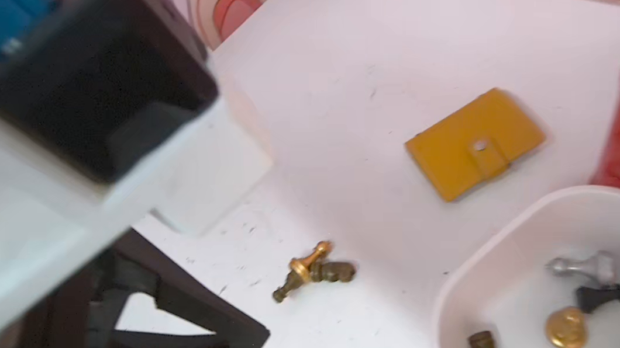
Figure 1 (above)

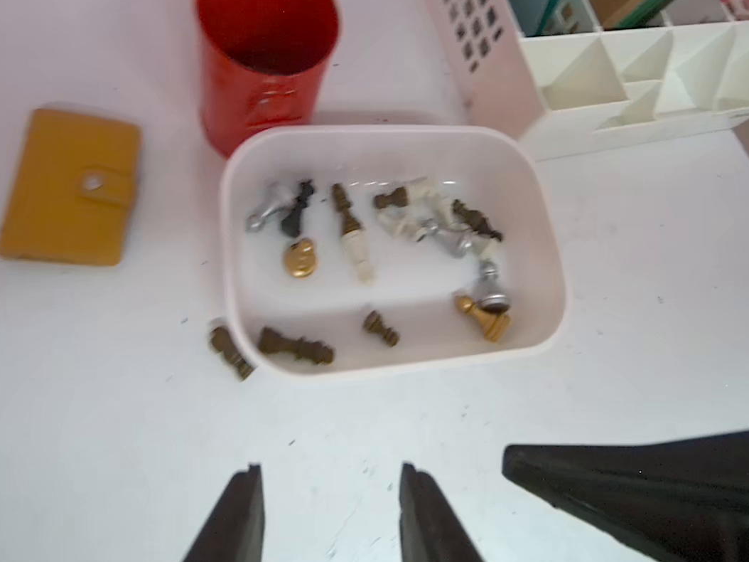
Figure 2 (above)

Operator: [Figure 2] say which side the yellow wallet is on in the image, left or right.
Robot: left
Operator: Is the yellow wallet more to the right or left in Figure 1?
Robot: right
